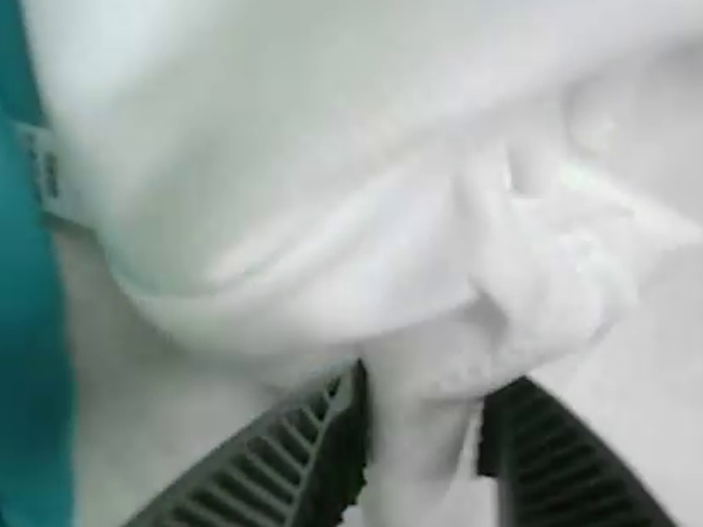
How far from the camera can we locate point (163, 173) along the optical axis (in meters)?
0.131

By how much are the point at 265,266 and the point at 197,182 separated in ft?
0.059

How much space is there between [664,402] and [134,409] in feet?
0.331

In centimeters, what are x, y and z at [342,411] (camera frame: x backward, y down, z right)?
(-14.1, 2.7, -0.1)

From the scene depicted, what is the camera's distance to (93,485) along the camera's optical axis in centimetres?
15.6

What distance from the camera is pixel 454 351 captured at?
15.3cm

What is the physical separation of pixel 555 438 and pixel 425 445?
31 mm

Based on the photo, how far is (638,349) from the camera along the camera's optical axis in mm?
142

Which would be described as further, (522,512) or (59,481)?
(59,481)

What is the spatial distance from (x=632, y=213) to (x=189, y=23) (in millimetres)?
84

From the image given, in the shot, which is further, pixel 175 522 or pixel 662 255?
pixel 662 255

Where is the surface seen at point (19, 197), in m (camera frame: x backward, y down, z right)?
(-0.119, -0.010, -0.049)

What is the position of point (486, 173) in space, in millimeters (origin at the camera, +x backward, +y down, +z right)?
(-139, -16, 25)

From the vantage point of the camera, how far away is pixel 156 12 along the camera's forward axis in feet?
0.405

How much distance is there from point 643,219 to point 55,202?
0.100 metres

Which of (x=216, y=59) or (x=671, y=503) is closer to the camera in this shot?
(x=216, y=59)

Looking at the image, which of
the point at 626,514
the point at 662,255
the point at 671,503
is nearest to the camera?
the point at 626,514

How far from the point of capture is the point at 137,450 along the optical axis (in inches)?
6.02

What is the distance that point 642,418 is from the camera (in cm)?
14.9

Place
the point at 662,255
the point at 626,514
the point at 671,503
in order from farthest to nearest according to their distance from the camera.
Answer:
1. the point at 671,503
2. the point at 662,255
3. the point at 626,514

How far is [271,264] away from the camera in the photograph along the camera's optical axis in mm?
133

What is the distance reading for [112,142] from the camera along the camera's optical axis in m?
0.130

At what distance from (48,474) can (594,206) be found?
0.367 feet
